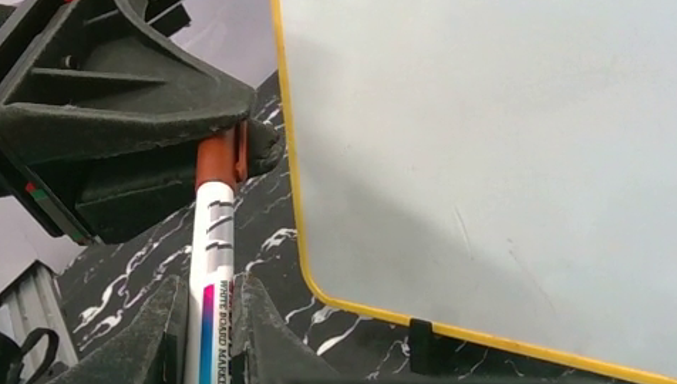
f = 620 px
A string stretched from point 396,68 to point 650,150 would measure 0.127 metres.
A string stretched from point 140,224 to point 9,283 would measure 0.607 metres.
A string stretched from point 414,336 to point 505,201 would measure 0.095 metres.
Of point 414,336 and point 140,224, the shallower in depth is point 140,224.
Measured from the camera, point 505,201 is 0.312 metres away.
Of point 9,283 and point 630,216, nearest the camera position is point 630,216.
